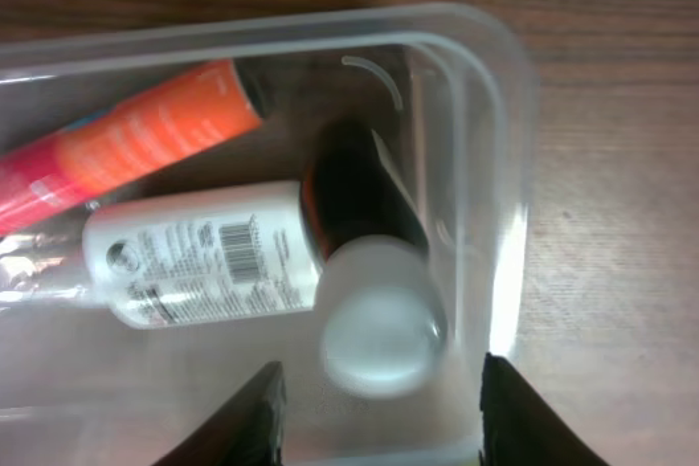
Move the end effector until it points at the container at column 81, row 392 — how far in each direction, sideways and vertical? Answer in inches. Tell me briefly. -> Roughly 6.8 in to the left and 4.9 in down.
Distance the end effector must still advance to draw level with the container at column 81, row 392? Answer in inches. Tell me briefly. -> I'd say 4.6 in.
